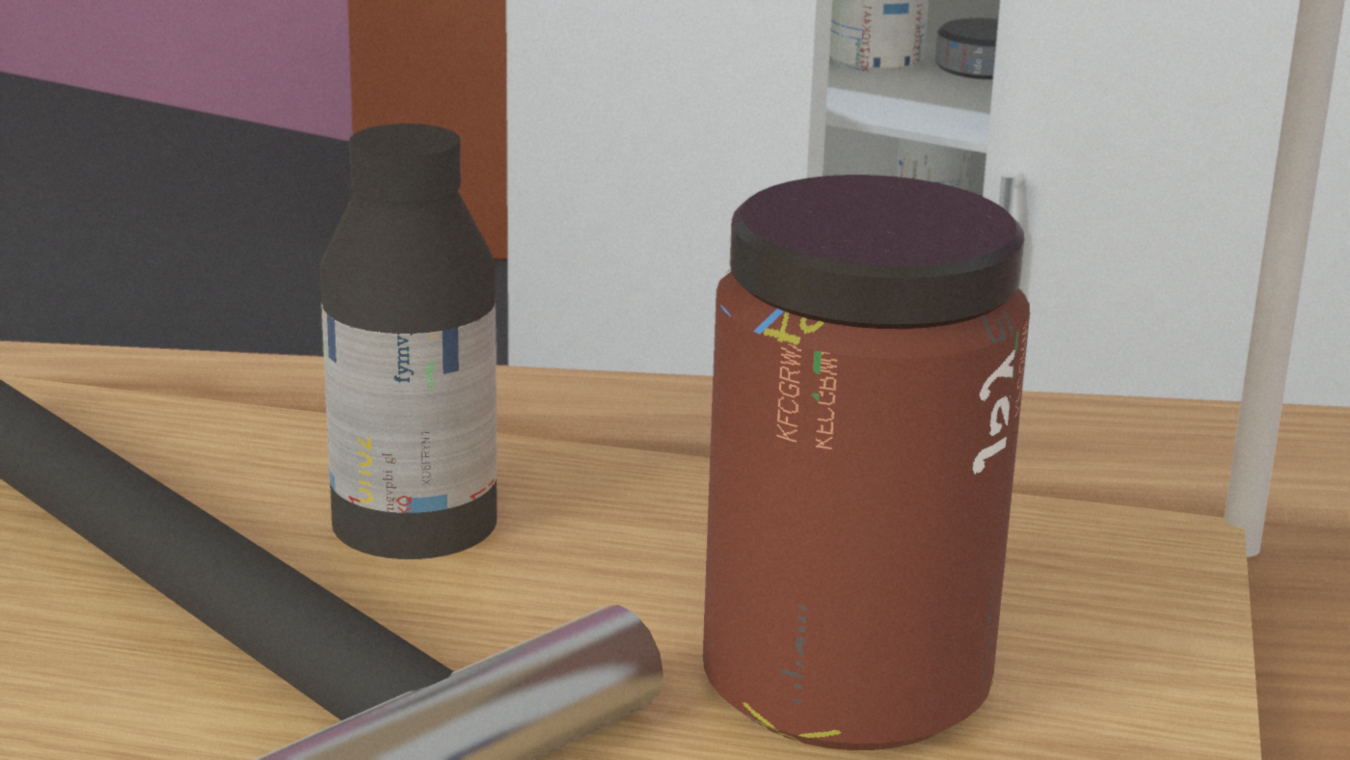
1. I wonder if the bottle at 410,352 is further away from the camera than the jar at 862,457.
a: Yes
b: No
a
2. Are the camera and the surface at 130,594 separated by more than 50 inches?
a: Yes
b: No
b
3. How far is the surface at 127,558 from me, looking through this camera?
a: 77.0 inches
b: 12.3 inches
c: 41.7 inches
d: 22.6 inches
d
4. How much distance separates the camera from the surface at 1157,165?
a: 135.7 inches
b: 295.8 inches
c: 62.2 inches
c
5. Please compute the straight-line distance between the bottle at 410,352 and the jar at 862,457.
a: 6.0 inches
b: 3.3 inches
a
